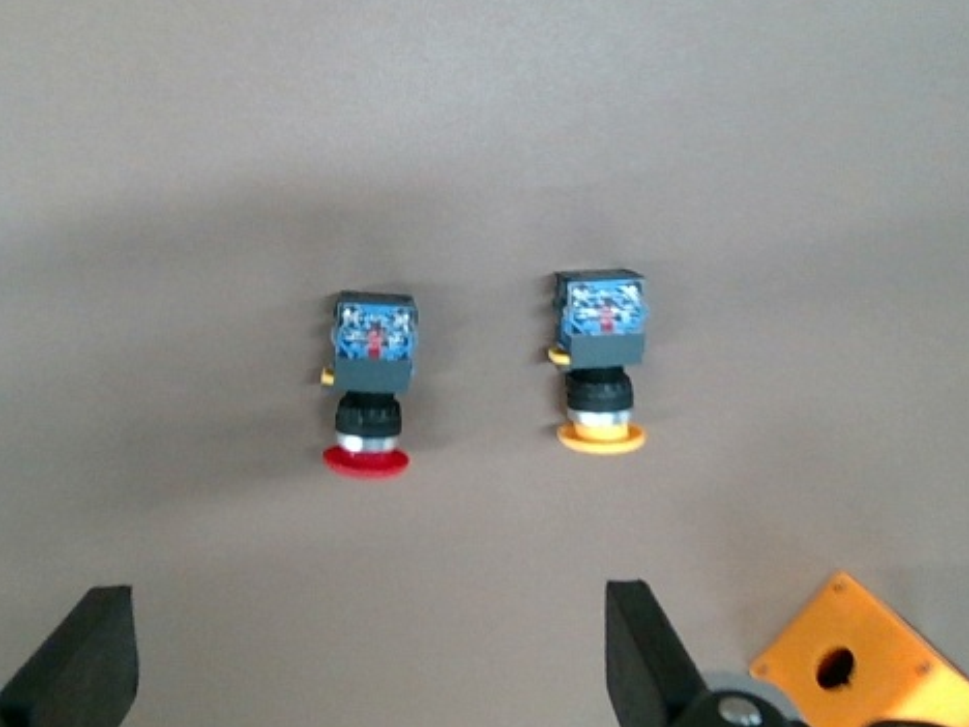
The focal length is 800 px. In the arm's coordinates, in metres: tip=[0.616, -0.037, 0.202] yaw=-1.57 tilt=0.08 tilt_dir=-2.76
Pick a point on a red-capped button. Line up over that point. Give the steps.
Red-capped button: pixel (369, 388)
Where the gripper would land: (380, 369)
Error right in the image: about -0.005 m
Error up in the image: about -0.008 m
Image right, in the arm's axes = (cos(yaw), sin(yaw)) = (cos(-1.57), sin(-1.57)) = (0.001, -1.000)
Image up, in the arm's axes = (-sin(yaw), cos(yaw)) = (1.000, 0.001)
Move = error right * image right + error up * image up = -0.005 * (0.001, -1.000) + (-0.008) * (1.000, 0.001) = (-0.008, 0.005) m
New position = tip + move = (0.616, -0.037) + (-0.008, 0.005) = (0.608, -0.032) m
Length of the move = sqrt((-0.008)^2 + 0.005^2) = 0.009 m
Lined up before the move (within 0.02 m)? 0.009 < 0.02, so yes
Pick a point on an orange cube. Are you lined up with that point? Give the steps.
Orange cube: pixel (874, 676)
Where the gripper would land: (380, 369)
Error right in the image: about 0.214 m
Error up in the image: about -0.137 m
Image right, in the arm's axes = (cos(yaw), sin(yaw)) = (cos(-1.57), sin(-1.57)) = (0.001, -1.000)
Image up, in the arm's axes = (-sin(yaw), cos(yaw)) = (1.000, 0.001)
Move = error right * image right + error up * image up = 0.214 * (0.001, -1.000) + (-0.137) * (1.000, 0.001) = (-0.137, -0.214) m
New position = tip + move = (0.616, -0.037) + (-0.137, -0.214) = (0.479, -0.251) m
Length of the move = sqrt((-0.137)^2 + (-0.214)^2) = 0.254 m
Lined up (within 0.02 m)? 0.254 >= 0.02, so no
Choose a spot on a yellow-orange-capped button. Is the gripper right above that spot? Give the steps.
Yellow-orange-capped button: pixel (601, 369)
Where the gripper would land: (380, 369)
Error right in the image: about 0.094 m
Error up in the image: about -0.003 m
Image right, in the arm's axes = (cos(yaw), sin(yaw)) = (cos(-1.57), sin(-1.57)) = (0.001, -1.000)
Image up, in the arm's axes = (-sin(yaw), cos(yaw)) = (1.000, 0.001)
Move = error right * image right + error up * image up = 0.094 * (0.001, -1.000) + (-0.003) * (1.000, 0.001) = (-0.003, -0.094) m
New position = tip + move = (0.616, -0.037) + (-0.003, -0.094) = (0.613, -0.131) m
Length of the move = sqrt((-0.003)^2 + (-0.094)^2) = 0.094 m
Lined up (within 0.02 m)? 0.094 >= 0.02, so no
